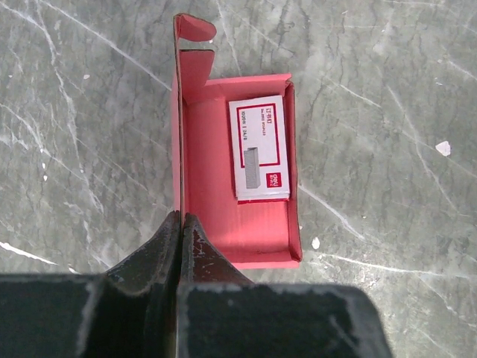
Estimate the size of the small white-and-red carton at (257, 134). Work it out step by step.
Real span ≈ 7.1 cm
Opposite edges: (255, 98), (263, 199)
Span in the image = √((263 - 255)² + (199 - 98)²) = 101 px
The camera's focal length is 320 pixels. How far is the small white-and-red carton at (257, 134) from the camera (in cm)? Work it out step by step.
Distance = focal length · real span / span in the image = 320 · 7.1 / 101 = 22.5 cm
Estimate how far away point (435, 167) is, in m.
0.217
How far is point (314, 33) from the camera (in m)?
0.233
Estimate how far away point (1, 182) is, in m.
0.288
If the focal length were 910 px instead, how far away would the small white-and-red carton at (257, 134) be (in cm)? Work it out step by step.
Distance = focal length · real span / span in the image = 910 · 7.1 / 101 = 64.0 cm
